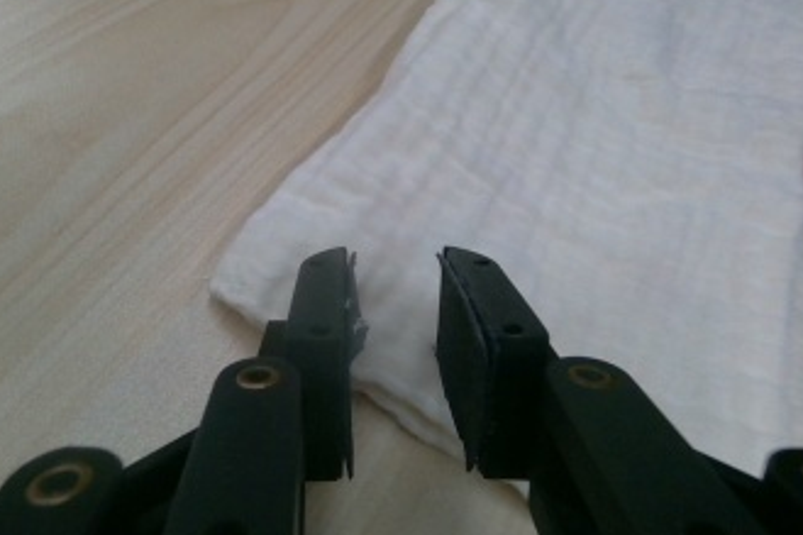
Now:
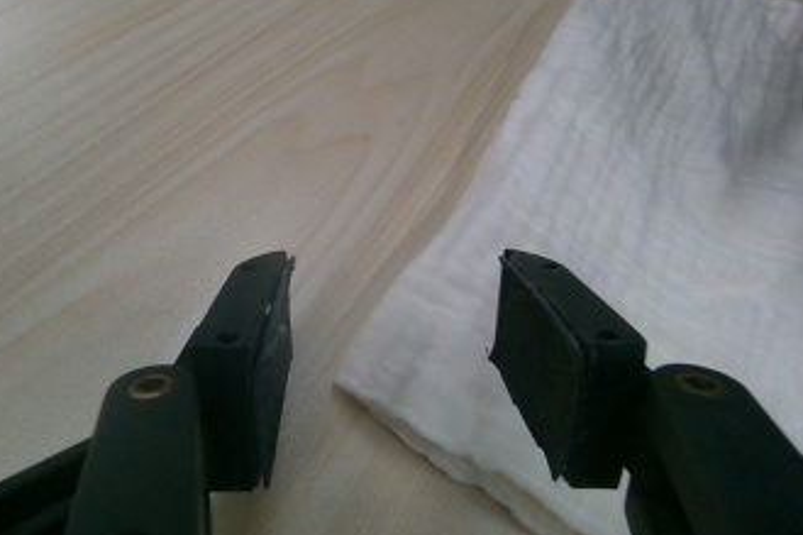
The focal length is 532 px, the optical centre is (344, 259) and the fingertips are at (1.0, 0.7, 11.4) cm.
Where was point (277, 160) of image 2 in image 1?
[197, 13]
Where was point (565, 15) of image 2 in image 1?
out of view
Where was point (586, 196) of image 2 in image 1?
[501, 98]
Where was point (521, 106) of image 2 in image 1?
[434, 10]
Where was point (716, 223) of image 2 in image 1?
[651, 129]
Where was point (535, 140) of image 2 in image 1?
[443, 40]
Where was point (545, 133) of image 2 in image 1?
[455, 33]
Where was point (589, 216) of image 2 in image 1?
[503, 118]
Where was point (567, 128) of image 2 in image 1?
[481, 28]
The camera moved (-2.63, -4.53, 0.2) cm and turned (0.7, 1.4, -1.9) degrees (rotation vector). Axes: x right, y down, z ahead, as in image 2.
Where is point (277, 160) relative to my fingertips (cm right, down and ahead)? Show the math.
In image 1: (197, 13)
Lens distortion: small
Corrected for the turn = (197, 13) rotated by (-0.7, -1.4, 1.9) degrees = (192, 14)
Disparity in y = 14 - 160 = -146 px
Pixels from centre = 14 - 259 = -245 px
Depth = (focal length * move down - pixels from centre * move ahead) / disparity = (532 * (-4.53) - (-245) * 0.2) / (-146) = (-2409.96 - (-49)) / (-146) = -2360.96 / (-146) = 16.2 cm
Right of the camera = (x - centre x) * depth / focal length = (277 - 344) * 16.2 / 532 = -2.0 cm
Down from the camera = (y - centre y) * depth / focal length = (160 - 259) * 16.2 / 532 = -3.0 cm
Offset = (right, down, depth) - fingertips = (-2.0, -3.0, 16.2) - (1.0, 0.7, 11.4) = (-3.0, -3.7, 4.8) cm
Between the fingers? no
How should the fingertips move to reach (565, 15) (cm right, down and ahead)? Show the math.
In image 1: out of view, so can't triangulate
Depth: about 21.3 cm
Right of the camera = (x - centre x) * depth / focal length = (565 - 344) * 21.3 / 532 = 8.8 cm
Down from the camera = (y - centre y) * depth / focal length = (15 - 259) * 21.3 / 532 = -9.8 cm
Offset = (right, down, depth) - fingertips = (8.8, -9.8, 21.3) - (1.0, 0.7, 11.4) = (7.8, -10.5, 9.9) cm
Between the fingers? no
